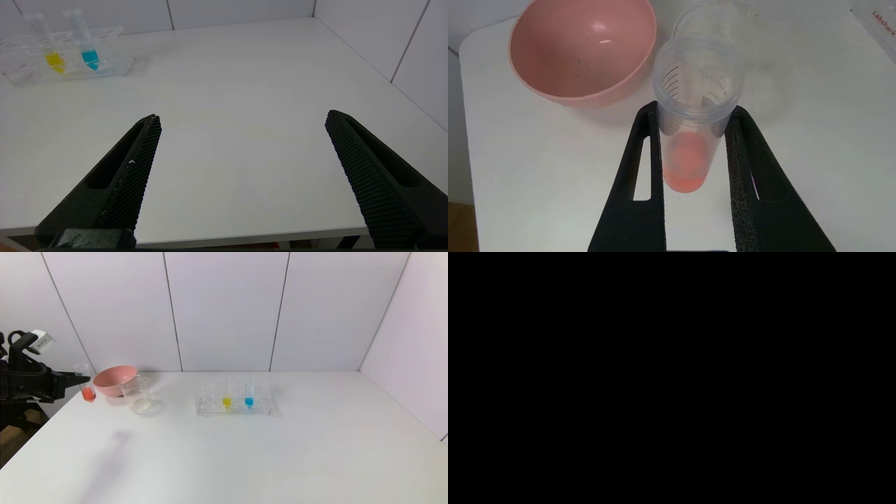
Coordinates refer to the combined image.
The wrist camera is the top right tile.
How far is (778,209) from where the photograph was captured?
0.251ft

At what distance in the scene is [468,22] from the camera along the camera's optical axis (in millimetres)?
374

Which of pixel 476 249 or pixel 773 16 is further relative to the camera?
pixel 476 249

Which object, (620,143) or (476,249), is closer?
(620,143)

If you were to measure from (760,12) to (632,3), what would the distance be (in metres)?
0.168

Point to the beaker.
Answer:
(716,12)

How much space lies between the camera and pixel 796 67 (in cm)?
33.8

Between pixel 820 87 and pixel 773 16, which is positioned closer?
pixel 820 87

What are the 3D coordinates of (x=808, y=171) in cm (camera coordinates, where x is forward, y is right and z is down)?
(29.6, 14.0, 4.7)

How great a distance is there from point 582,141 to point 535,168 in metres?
0.059

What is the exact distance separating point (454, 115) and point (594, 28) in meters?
0.369

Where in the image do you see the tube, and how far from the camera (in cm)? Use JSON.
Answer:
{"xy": [692, 142], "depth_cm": 12.0}

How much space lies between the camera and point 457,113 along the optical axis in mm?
522

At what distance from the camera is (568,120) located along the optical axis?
337 millimetres

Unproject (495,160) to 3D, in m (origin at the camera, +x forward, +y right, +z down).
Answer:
(0.326, -0.203, 0.039)

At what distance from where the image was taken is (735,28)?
0.266 metres

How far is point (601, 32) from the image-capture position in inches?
13.89

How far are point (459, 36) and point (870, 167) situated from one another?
1.741 ft

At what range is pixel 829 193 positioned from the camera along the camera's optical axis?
288 millimetres
